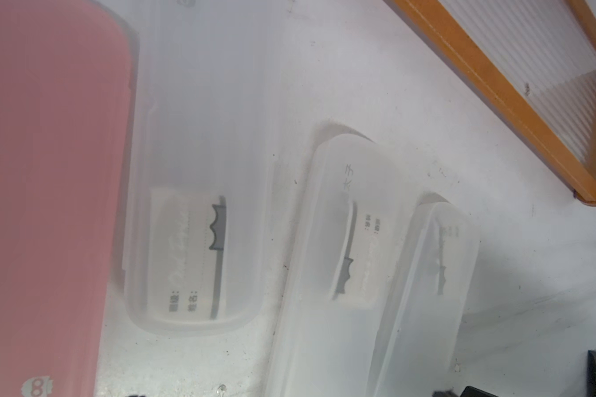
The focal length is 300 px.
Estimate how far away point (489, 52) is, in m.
0.287
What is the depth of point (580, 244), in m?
0.419
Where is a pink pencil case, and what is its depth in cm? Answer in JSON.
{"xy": [2, 145], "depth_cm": 12.3}
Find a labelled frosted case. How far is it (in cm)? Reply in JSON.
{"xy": [206, 72], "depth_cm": 16.9}
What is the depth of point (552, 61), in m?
0.342
